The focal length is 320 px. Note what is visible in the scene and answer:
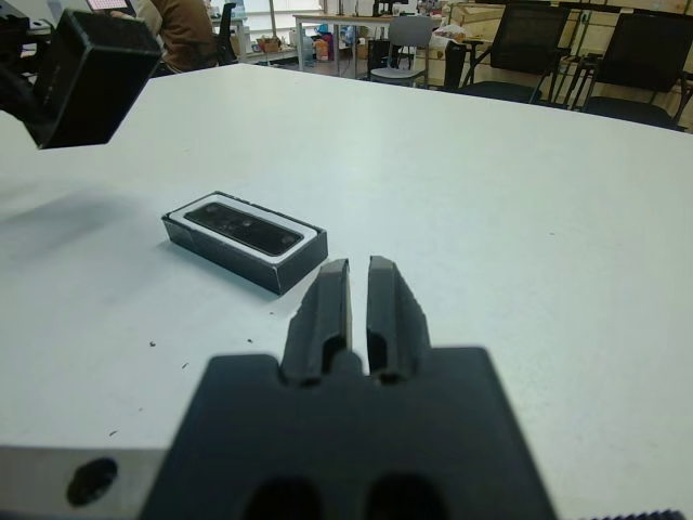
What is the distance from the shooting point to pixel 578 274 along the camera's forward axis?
19.6 centimetres

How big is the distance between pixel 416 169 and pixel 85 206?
29.0 centimetres

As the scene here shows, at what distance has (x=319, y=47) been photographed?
3.489 meters

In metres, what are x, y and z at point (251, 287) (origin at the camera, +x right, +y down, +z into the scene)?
(-0.062, 0.006, 0.187)

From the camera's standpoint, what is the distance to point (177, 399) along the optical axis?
135 mm

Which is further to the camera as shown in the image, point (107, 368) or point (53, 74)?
point (53, 74)

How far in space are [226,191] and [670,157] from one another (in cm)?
48.8

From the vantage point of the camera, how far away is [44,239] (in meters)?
0.224

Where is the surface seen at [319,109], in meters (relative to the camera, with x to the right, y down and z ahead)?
(-0.057, -0.255, 0.488)

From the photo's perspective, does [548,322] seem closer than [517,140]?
Yes

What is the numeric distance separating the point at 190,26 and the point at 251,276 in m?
2.205

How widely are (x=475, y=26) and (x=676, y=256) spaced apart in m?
2.485

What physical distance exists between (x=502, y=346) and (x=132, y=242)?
24.3cm

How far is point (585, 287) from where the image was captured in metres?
0.186

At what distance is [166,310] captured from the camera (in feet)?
0.569

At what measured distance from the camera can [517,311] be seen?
171 millimetres

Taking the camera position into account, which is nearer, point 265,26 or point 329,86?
point 329,86

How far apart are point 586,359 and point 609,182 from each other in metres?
0.238

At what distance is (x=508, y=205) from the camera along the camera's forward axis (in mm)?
262

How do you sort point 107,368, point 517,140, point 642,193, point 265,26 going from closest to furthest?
1. point 107,368
2. point 642,193
3. point 517,140
4. point 265,26

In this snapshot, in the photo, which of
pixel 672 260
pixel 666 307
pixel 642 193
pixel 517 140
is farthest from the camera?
pixel 517 140

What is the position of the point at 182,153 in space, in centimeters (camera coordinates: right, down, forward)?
(-19.0, -13.5, 34.7)

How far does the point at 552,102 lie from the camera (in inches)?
74.36
